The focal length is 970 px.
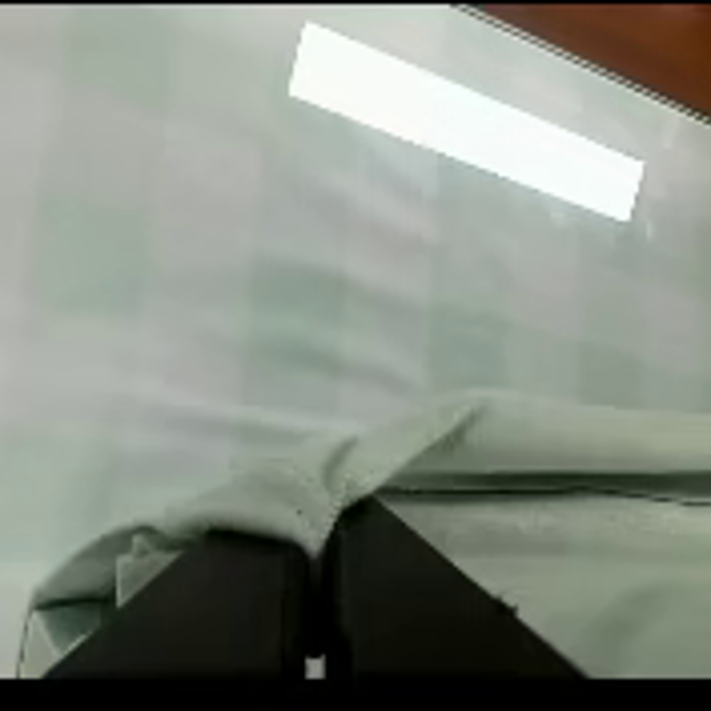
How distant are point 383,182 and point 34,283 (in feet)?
0.495

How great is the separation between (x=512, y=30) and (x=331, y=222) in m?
0.151

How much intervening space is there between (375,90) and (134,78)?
0.106 metres

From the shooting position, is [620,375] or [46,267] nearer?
[46,267]

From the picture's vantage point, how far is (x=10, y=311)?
303mm

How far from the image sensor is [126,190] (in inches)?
13.12

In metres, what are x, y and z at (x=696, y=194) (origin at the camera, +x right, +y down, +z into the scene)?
(0.175, -0.082, 0.499)

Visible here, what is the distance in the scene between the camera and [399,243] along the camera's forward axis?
391 mm

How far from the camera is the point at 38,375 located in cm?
30.3

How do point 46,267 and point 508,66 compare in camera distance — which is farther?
point 508,66

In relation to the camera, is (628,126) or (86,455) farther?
(628,126)

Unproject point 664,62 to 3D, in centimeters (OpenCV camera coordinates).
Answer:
(15.9, -15.1, 50.0)

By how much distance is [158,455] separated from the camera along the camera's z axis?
318 mm

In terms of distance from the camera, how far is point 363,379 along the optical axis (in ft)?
1.204

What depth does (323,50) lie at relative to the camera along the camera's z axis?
39.3 centimetres

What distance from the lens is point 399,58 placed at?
41.4 centimetres

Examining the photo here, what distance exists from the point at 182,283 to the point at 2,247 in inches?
2.43

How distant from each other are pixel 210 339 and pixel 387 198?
0.337 ft

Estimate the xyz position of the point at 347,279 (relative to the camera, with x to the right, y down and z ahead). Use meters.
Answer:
(-0.003, -0.030, 0.374)

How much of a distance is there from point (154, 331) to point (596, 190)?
0.237m

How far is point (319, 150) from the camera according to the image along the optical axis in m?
0.380
